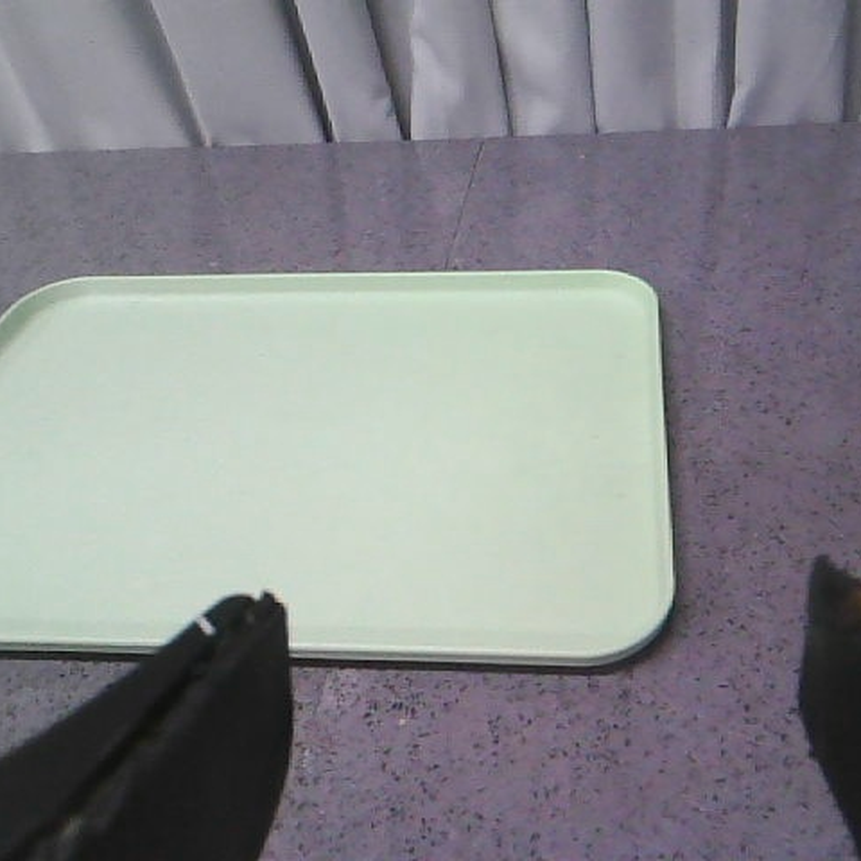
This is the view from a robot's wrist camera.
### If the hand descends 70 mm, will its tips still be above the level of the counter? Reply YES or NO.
YES.

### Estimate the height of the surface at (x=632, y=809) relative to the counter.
Its height is 0 mm.

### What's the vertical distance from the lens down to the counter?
The camera is at 274 mm.

